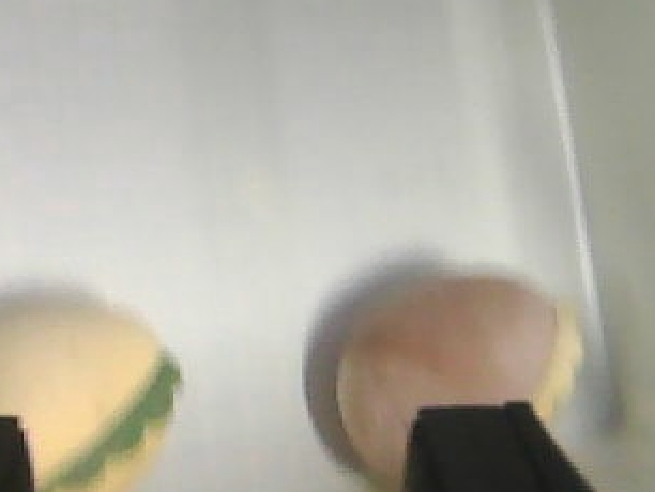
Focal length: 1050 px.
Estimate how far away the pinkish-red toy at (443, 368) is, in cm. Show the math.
Physical size: about 9.9 cm
Endpoints: (340, 417), (565, 312)
Apparent size = sqrt((565 - 340)^2 + (417 - 312)^2) = 248 px
Depth = focal length * physical size / apparent size = 1050 * 9.9 / 248 = 41.9 cm
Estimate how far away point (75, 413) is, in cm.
31.7
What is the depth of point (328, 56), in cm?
44.9
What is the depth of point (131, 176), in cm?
40.1
